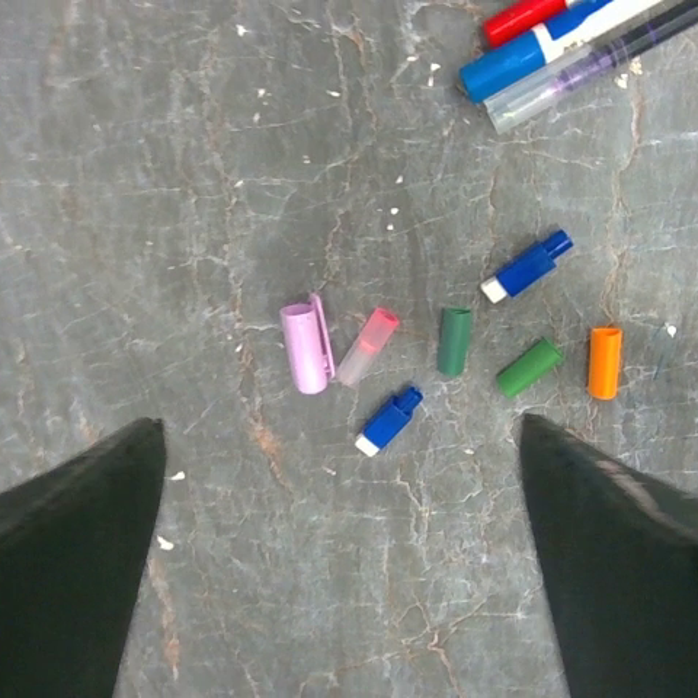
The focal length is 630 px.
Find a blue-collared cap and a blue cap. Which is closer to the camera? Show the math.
Blue-collared cap: pixel (391, 418), depth ≈ 29.9 cm
Blue cap: pixel (512, 61), depth ≈ 24.0 cm
Depths: 24.0 < 29.9
Answer: blue cap
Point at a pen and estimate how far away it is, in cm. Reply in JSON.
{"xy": [554, 80], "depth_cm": 24.2}
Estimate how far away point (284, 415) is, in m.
0.321
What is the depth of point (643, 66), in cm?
24.4
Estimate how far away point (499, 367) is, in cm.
29.3
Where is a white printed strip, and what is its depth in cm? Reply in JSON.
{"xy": [598, 29], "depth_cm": 23.2}
